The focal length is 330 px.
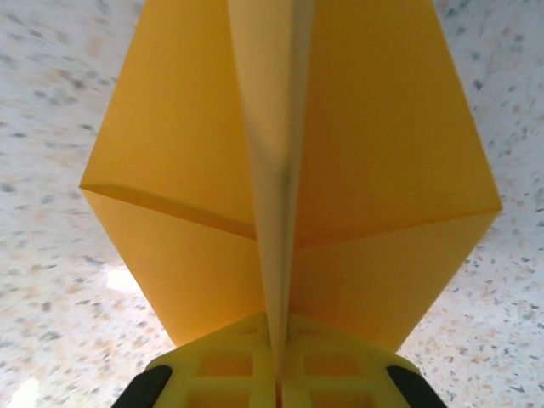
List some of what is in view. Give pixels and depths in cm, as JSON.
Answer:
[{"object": "paper plane", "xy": [171, 153], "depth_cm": 9.0}]

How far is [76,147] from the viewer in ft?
0.321

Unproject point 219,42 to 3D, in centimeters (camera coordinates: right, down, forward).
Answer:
(-1.4, -4.2, 8.4)

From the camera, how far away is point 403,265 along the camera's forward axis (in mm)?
95

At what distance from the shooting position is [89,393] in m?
0.124

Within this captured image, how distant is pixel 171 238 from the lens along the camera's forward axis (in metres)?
0.094

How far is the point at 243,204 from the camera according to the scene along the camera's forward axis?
0.089m

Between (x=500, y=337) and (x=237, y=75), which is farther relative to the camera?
(x=500, y=337)

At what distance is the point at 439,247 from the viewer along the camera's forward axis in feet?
0.312

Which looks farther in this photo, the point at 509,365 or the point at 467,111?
the point at 509,365

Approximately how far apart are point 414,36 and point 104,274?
0.115 meters

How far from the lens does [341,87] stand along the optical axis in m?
0.085

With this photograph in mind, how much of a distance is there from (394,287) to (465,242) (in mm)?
25

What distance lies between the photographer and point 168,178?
90 mm

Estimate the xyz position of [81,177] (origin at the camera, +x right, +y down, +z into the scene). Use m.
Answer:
(-0.058, -0.009, 0.100)

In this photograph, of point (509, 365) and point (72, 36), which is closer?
point (72, 36)

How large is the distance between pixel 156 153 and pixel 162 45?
0.028 meters

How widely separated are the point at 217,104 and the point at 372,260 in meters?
0.060
